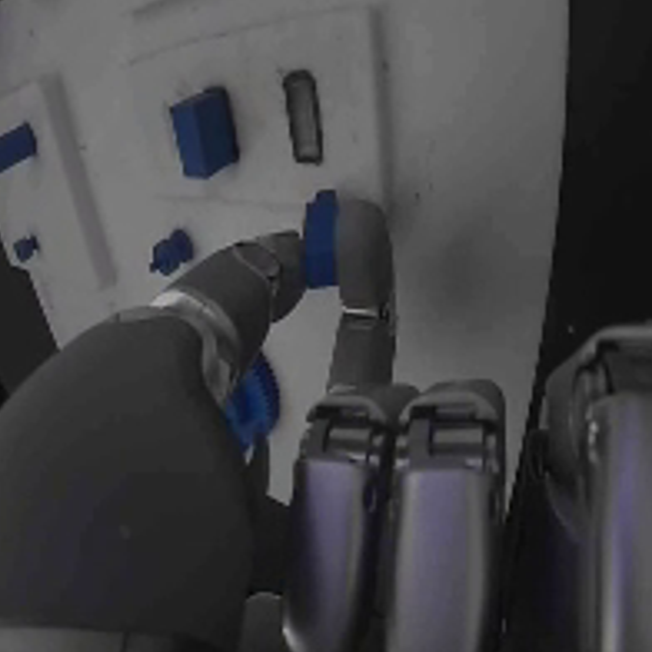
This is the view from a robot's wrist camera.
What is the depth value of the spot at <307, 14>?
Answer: Around 123 millimeters
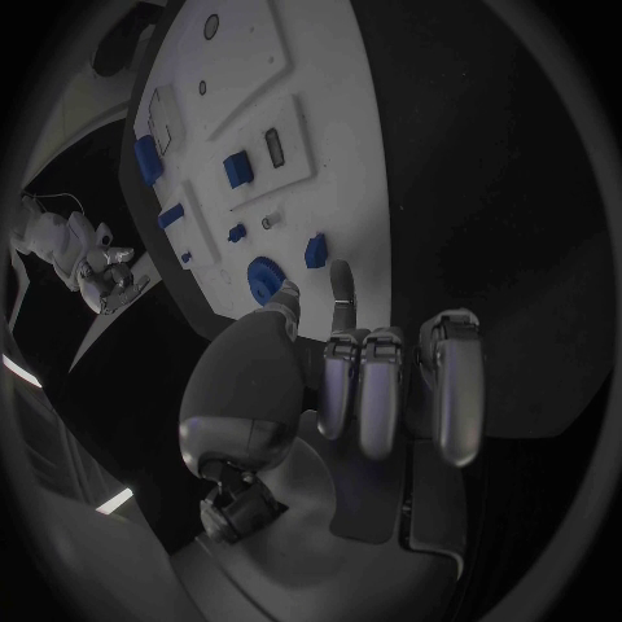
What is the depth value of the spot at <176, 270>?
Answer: Around 386 millimeters
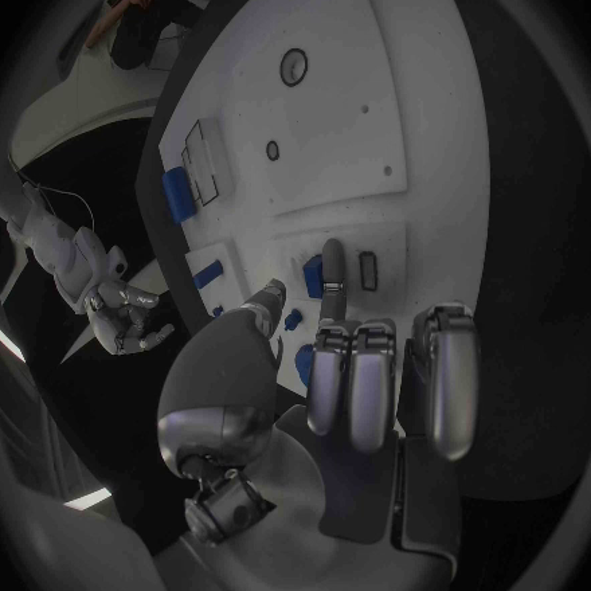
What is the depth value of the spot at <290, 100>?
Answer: Around 97 millimeters
